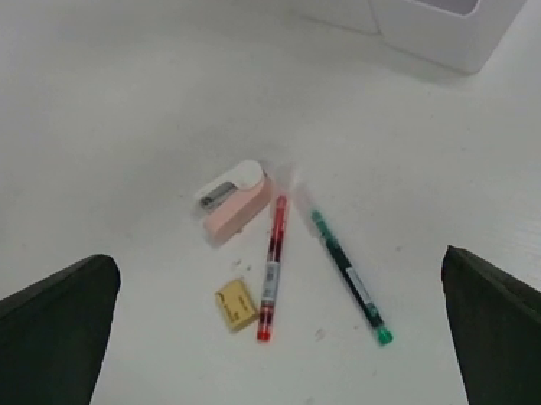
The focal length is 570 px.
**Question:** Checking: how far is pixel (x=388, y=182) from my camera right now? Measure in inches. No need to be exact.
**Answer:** approx. 17 inches

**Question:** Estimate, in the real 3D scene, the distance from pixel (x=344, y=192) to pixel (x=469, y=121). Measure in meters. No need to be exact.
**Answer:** approx. 0.11 meters

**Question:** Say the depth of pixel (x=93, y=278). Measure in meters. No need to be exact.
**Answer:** approx. 0.13 meters

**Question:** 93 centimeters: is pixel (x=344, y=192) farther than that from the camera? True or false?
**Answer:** false

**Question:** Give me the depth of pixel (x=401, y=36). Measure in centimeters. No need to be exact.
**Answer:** approx. 46 centimeters

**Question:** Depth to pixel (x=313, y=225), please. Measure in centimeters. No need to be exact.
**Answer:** approx. 44 centimeters

